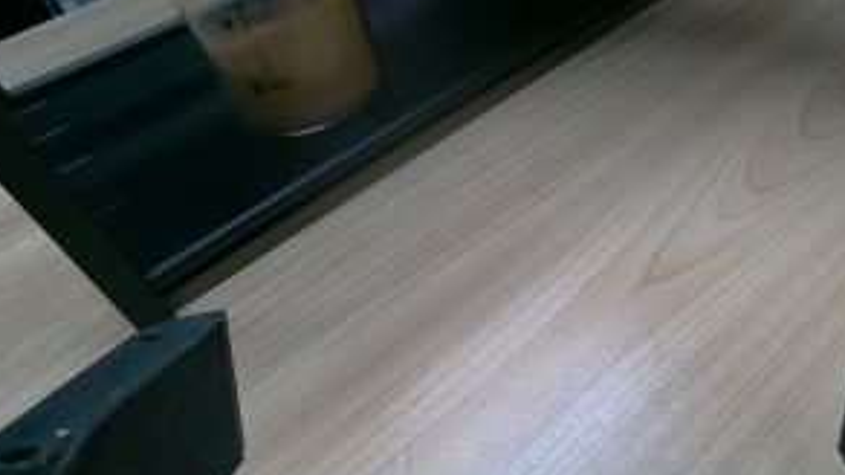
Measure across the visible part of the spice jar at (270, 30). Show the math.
Real size ≈ 4.5 cm
Endpoints: (206, 50), (358, 5)
Size in pixels = √((358 - 206)² + (50 - 5)²) = 159 px
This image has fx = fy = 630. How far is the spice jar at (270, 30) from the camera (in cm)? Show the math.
Depth = focal length · real size / size in pixels = 630 · 4.5 / 159 = 17.8 cm
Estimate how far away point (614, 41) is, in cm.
21.6
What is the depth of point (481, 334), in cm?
13.5
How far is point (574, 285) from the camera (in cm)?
13.9
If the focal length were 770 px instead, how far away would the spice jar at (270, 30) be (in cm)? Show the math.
Depth = focal length · real size / size in pixels = 770 · 4.5 / 159 = 21.8 cm
